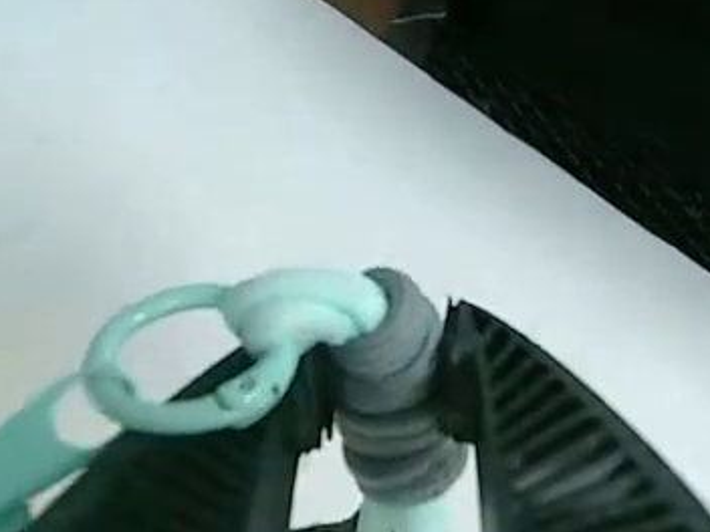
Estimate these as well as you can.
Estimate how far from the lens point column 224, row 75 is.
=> 41.0 cm.
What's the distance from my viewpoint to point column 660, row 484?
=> Looks like 9.4 cm.
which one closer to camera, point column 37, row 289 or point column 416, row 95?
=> Going with point column 37, row 289.
